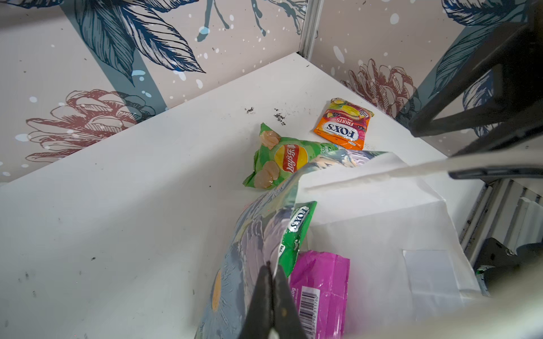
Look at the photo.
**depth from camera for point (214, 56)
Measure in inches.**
22.3 in

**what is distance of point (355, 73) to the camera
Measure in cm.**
68.1 cm

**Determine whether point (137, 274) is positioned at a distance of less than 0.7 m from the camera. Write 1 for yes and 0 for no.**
1

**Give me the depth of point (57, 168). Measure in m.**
0.426 m

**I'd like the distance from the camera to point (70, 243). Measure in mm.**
353 mm

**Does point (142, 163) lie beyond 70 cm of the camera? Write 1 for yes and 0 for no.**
0

